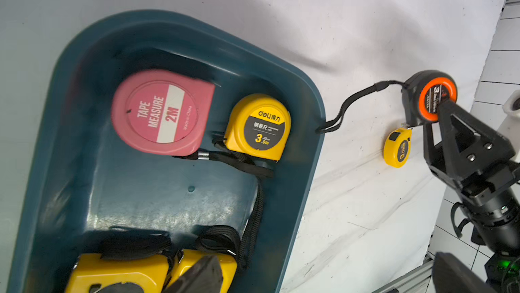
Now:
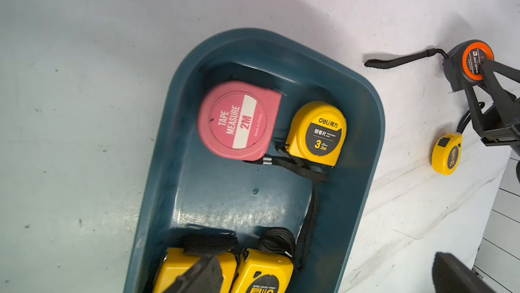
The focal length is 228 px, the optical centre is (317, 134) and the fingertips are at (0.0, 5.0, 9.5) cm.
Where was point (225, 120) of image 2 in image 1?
[145, 111]
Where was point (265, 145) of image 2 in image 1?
[197, 139]
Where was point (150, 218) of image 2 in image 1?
[37, 222]
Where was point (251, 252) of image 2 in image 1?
[187, 253]
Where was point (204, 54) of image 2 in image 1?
[101, 36]
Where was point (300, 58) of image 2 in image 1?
[234, 48]
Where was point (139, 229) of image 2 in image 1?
[23, 235]
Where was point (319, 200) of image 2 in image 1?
[265, 195]
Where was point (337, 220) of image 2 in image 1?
[281, 216]
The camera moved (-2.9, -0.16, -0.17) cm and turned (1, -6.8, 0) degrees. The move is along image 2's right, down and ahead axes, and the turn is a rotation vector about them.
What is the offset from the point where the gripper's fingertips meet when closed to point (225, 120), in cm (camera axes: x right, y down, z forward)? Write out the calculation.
Match in image 1: (145, 111)
Lens distortion: small
With the camera's turn undone = (145, 111) rotated by (-1, 6.8, 0) degrees = (184, 117)
Shift in x = 184 - 225 = -41 px
Pixels from centre = 184 - 317 = -133 px
Depth = (focal length * move right - pixels from centre * move ahead) / shift = (228 * (-2.9) - (-133) * (-0.17)) / (-41) = (-661.2 - 22.61) / (-41) = -683.81 / (-41) = 16.7 cm
Right of the camera = (x - centre x) * depth / focal length = (225 - 317) * 16.7 / 228 = -6.7 cm
Down from the camera = (y - centre y) * depth / focal length = (120 - 134) * 16.7 / 228 = -1.0 cm
From the fingertips = (right, down, depth) - fingertips = (-6.7, -1.0, 16.7) - (0.0, 5.0, 9.5) = (-6.7, -6.0, 7.2) cm
Between the fingers? no
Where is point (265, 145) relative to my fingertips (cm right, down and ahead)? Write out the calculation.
Match in image 1: (197, 139)
Lens distortion: small
With the camera's turn undone = (197, 139) rotated by (-1, 6.8, 0) degrees = (230, 143)
Shift in x = 230 - 265 = -35 px
Pixels from centre = 230 - 317 = -87 px
Depth = (focal length * move right - pixels from centre * move ahead) / shift = (228 * (-2.9) - (-87) * (-0.17)) / (-35) = (-661.2 - 14.79) / (-35) = -675.99 / (-35) = 19.3 cm
Right of the camera = (x - centre x) * depth / focal length = (265 - 317) * 19.3 / 228 = -4.4 cm
Down from the camera = (y - centre y) * depth / focal length = (145 - 134) * 19.3 / 228 = 0.9 cm
From the fingertips = (right, down, depth) - fingertips = (-4.4, 0.9, 19.3) - (0.0, 5.0, 9.5) = (-4.4, -4.1, 9.8) cm
Between the fingers? no
